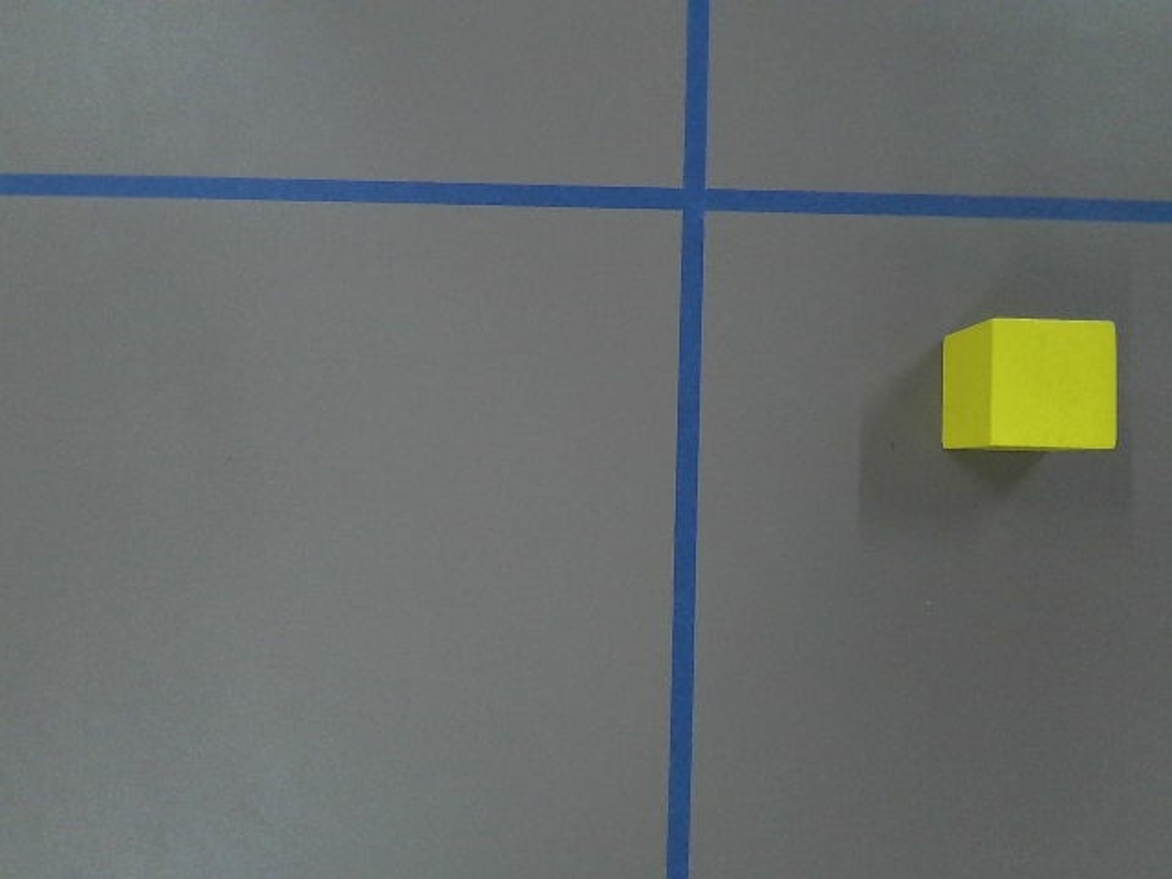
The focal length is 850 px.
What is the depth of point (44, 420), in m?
0.379
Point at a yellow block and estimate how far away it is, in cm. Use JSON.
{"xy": [1031, 383], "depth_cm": 33.1}
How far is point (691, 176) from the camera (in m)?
0.383
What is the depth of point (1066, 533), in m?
0.380
